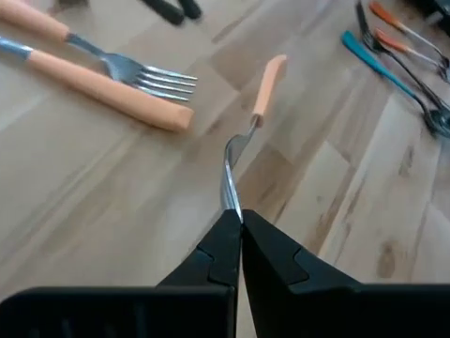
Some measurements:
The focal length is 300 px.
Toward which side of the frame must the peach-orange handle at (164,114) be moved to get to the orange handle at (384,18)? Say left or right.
Right
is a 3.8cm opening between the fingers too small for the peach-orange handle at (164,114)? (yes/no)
No
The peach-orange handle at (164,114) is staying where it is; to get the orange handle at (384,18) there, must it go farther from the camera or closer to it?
Closer
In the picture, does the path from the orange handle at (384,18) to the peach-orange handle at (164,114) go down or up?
Down
